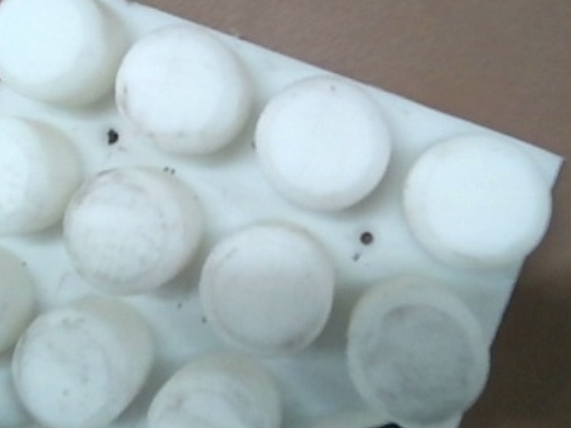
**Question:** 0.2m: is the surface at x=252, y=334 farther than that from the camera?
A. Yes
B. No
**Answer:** B.

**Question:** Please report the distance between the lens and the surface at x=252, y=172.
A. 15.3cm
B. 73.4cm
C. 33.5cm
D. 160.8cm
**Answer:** A.

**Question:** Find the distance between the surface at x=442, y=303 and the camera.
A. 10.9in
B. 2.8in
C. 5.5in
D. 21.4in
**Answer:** C.

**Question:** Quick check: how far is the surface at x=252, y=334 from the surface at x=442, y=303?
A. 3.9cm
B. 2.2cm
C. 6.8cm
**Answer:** A.

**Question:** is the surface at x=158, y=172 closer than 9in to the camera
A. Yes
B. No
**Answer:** A.

